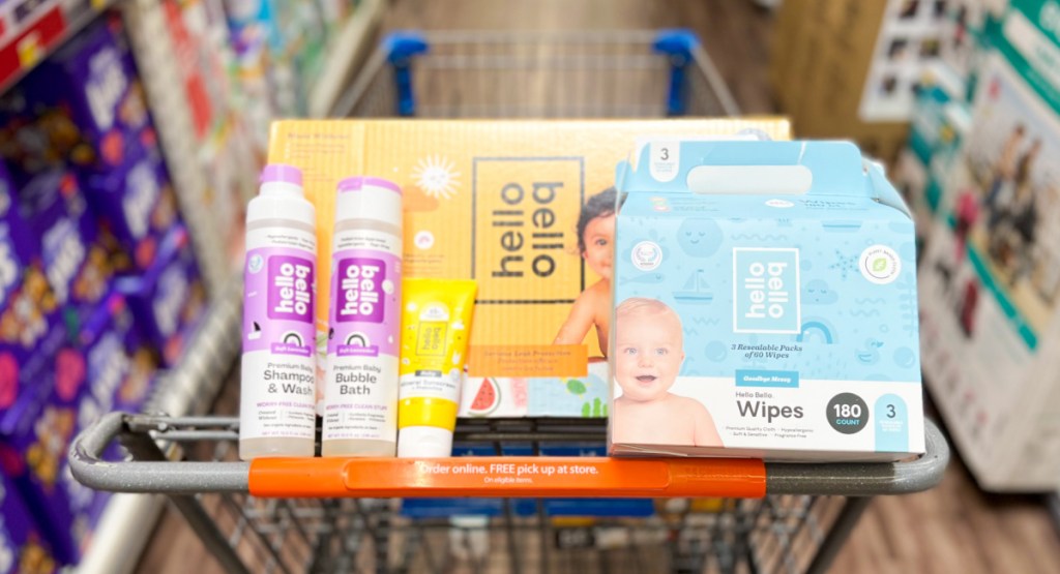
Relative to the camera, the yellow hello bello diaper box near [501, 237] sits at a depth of 77.3 cm.
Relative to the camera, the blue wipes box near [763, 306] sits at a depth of 62.5 cm.
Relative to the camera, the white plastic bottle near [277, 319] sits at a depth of 67.8 cm.
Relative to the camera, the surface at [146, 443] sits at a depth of 72.9 cm.
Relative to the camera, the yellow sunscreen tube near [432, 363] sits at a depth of 70.9 cm.
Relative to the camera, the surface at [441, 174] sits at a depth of 78.1 cm.
